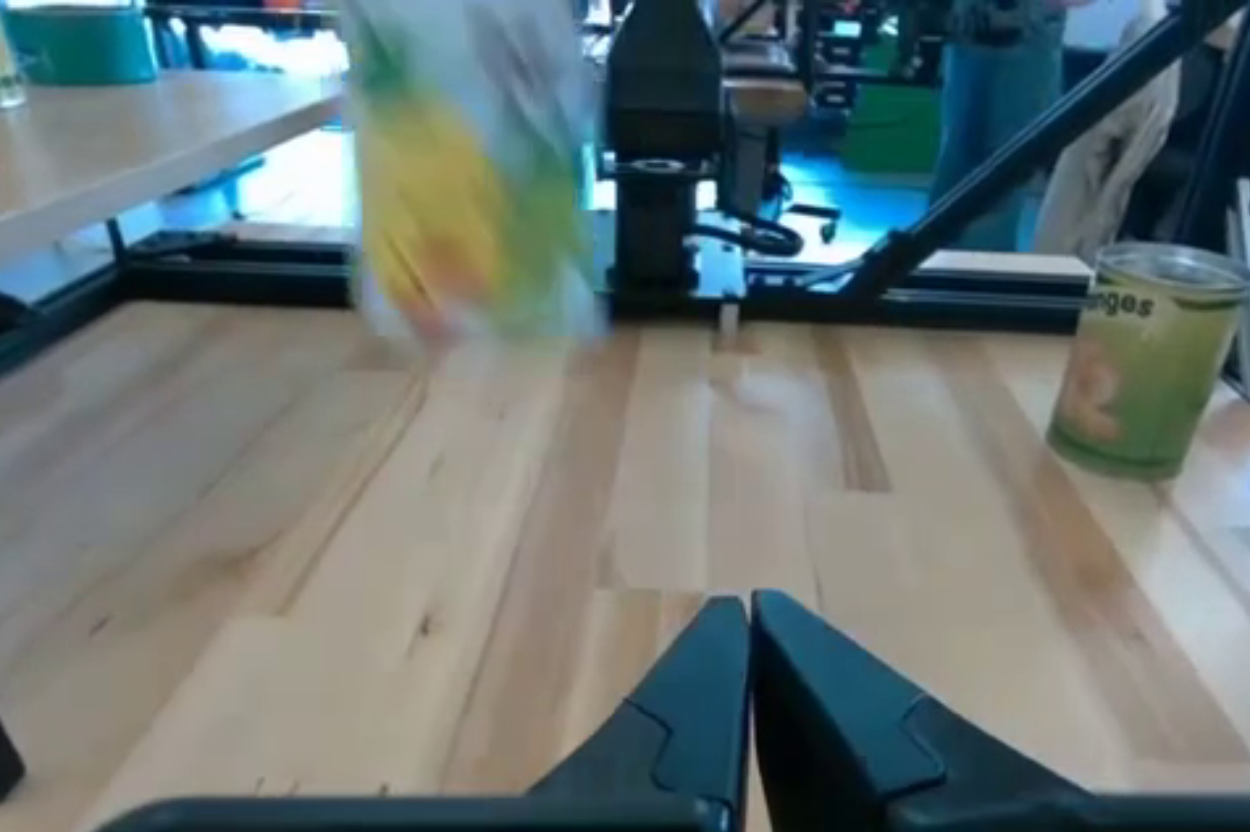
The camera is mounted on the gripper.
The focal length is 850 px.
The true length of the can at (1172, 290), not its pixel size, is 11.1 centimeters.
